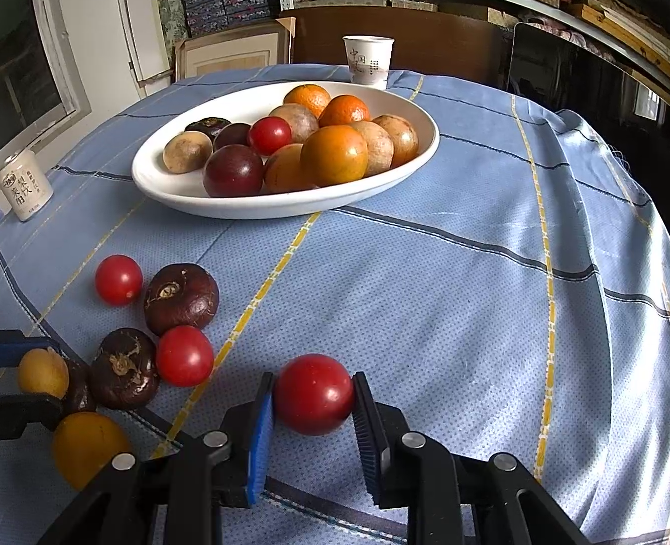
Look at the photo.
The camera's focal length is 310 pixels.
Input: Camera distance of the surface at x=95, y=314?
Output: 15.3 cm
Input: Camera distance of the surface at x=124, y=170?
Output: 28.2 cm
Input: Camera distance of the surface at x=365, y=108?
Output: 22.8 cm
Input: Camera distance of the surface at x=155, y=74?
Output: 115.0 cm
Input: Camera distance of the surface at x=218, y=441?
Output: 7.0 cm
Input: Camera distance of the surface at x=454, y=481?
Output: 5.8 cm
